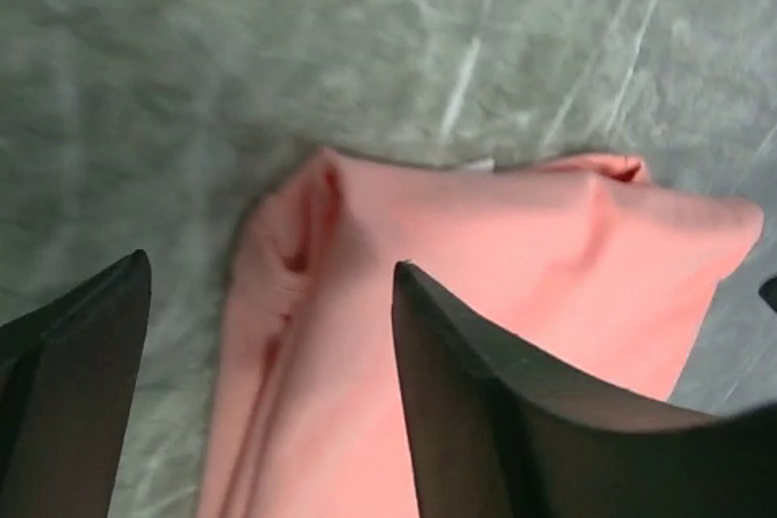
[request] Please report the left/right offset of the pink cloth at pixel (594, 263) from the gripper. (in cm) Round it.
[reply] right by 12
[request] How much farther forward along the tool axis is the pink cloth than the fingertips (cm)? Round it. Number only.
[reply] 5
